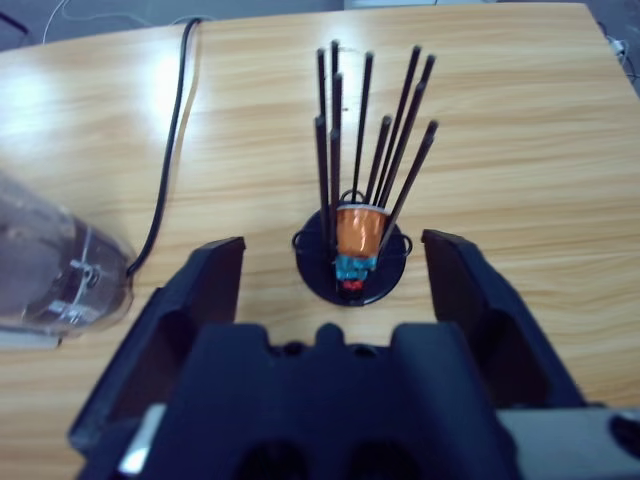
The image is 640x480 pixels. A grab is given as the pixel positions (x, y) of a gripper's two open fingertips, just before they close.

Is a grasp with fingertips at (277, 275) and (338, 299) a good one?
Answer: No

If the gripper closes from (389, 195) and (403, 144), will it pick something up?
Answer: Yes

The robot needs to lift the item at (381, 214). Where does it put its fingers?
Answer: [[300, 164], [425, 208]]

